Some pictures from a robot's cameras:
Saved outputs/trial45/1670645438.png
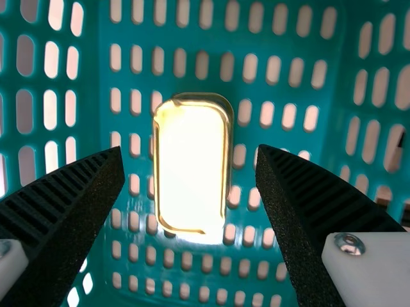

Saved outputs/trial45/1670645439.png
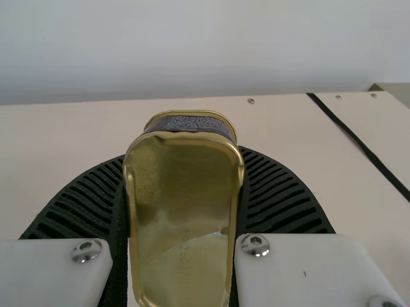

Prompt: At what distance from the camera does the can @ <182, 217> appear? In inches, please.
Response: 4.1

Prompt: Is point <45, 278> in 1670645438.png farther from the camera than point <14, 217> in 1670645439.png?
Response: nope

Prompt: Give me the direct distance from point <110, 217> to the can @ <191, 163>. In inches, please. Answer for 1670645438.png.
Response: 4.8

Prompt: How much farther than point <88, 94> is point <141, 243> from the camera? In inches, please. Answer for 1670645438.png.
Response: 1.8

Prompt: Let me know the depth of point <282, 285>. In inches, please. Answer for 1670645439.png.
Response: 2.2

